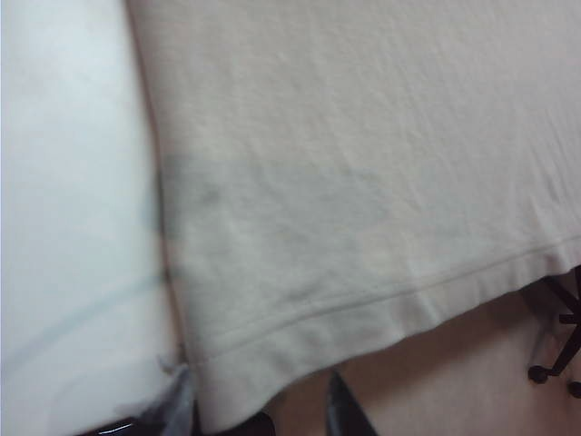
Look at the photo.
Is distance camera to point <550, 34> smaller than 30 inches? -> Yes
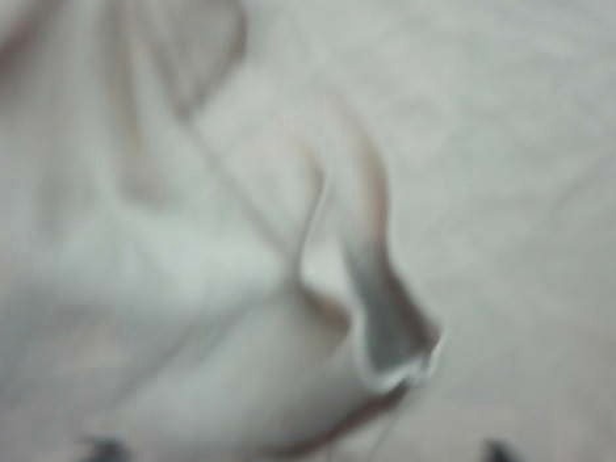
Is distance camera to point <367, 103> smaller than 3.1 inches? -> No
